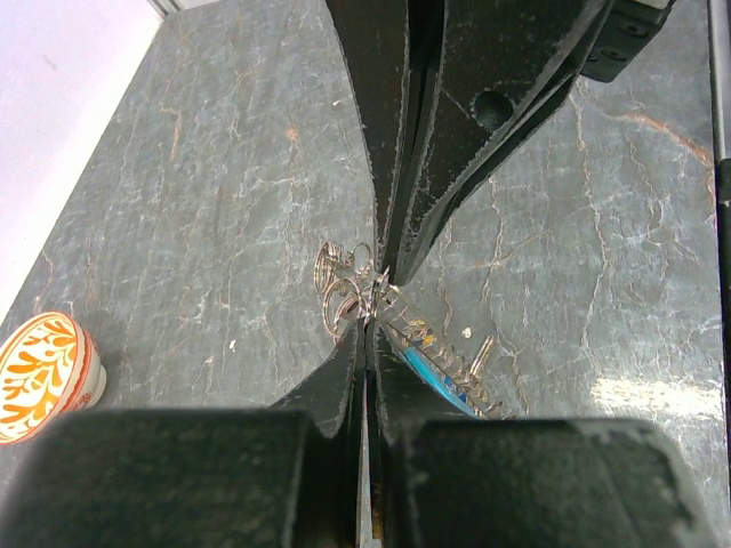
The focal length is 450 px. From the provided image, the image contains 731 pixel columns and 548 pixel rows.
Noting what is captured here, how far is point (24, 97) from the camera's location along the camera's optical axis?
0.565m

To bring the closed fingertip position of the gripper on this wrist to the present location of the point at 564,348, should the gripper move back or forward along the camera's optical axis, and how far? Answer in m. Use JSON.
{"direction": "forward", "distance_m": 0.140}

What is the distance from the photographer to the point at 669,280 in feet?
0.928

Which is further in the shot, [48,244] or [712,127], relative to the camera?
[48,244]

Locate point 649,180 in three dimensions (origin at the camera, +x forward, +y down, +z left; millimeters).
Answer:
(314, -67, -196)

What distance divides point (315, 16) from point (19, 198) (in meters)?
0.439

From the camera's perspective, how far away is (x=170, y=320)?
428 millimetres

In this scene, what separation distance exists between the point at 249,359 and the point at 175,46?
0.525 m

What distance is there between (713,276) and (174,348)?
423 millimetres

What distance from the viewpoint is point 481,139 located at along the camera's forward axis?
92 millimetres

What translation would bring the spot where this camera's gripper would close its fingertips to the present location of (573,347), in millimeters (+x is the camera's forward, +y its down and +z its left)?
(138, 28, -132)

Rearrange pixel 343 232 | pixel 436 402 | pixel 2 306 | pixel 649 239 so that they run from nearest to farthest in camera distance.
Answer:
pixel 436 402 → pixel 649 239 → pixel 343 232 → pixel 2 306

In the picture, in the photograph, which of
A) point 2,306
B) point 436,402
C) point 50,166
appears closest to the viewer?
point 436,402

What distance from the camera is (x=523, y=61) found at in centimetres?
7.1

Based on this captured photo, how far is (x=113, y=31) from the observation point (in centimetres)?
66.5

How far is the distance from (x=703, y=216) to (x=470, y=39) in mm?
297

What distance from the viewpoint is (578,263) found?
309mm

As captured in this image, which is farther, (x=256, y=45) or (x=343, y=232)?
(x=256, y=45)

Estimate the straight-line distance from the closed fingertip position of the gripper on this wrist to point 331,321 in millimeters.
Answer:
214

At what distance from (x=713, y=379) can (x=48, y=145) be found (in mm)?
750

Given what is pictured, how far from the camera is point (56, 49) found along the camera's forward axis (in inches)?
23.46

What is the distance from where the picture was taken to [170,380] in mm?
397

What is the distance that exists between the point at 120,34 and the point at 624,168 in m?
0.726

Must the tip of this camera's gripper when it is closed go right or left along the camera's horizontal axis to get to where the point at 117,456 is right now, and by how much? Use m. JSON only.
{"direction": "left", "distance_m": 0.017}

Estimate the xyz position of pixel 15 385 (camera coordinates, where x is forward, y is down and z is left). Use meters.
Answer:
(0.414, 0.103, 0.334)

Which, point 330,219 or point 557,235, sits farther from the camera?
point 330,219

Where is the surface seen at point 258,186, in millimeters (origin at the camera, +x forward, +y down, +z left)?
(459, -91, 116)
